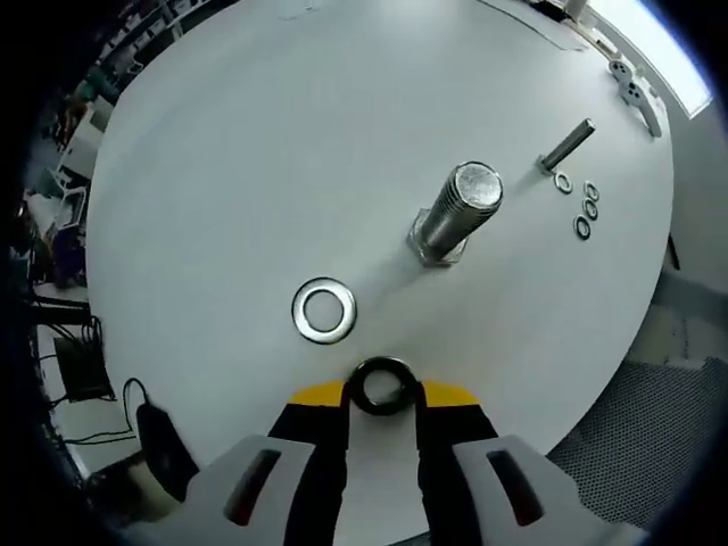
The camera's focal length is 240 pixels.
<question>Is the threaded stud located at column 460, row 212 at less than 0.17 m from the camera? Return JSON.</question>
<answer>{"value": true}</answer>
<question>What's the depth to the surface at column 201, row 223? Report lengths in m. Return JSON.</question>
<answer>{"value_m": 0.136}</answer>
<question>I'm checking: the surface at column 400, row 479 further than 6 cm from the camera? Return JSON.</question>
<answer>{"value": true}</answer>
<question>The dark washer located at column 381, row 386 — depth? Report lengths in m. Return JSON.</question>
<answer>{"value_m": 0.124}</answer>
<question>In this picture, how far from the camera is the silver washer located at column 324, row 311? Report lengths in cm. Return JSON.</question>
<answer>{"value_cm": 12.9}</answer>
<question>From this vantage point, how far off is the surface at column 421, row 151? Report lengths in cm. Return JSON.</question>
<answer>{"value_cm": 13.9}</answer>
